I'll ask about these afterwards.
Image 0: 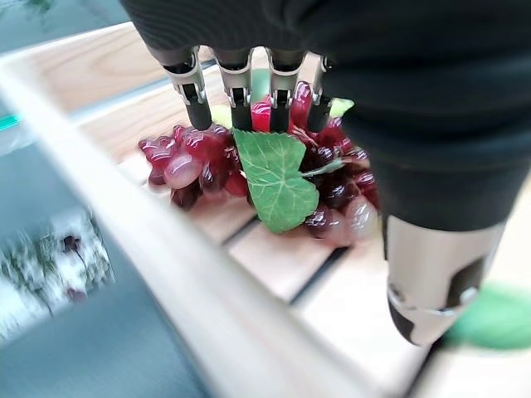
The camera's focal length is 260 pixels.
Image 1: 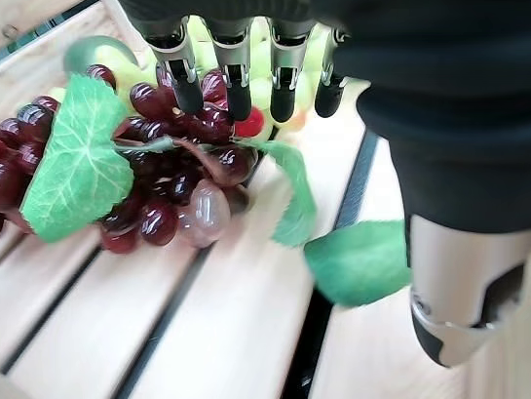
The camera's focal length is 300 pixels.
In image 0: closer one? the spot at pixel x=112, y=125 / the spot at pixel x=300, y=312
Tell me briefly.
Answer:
The spot at pixel x=300, y=312 is closer to the camera.
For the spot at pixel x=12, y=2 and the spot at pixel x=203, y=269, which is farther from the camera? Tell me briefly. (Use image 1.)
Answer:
The farther one is the spot at pixel x=12, y=2.
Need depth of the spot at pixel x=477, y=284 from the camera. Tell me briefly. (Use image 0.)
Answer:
Looks like 68 mm.
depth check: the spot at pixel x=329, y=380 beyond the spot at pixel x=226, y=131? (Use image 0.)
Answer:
No
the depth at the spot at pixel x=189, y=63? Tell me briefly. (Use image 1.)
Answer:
139 mm.
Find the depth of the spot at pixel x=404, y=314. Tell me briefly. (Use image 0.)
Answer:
77 mm, roughly.
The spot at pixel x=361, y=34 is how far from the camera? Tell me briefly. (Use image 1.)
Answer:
52 mm, roughly.
